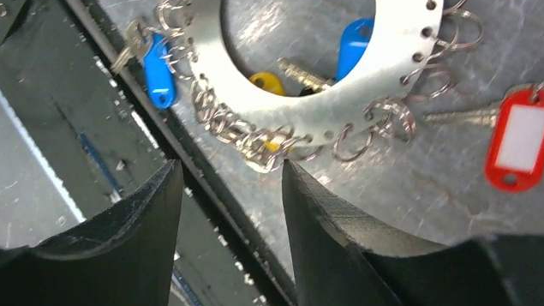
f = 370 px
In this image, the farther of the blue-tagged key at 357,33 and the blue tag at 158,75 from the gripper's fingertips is the blue tag.
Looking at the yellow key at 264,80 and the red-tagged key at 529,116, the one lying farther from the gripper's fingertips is the red-tagged key.
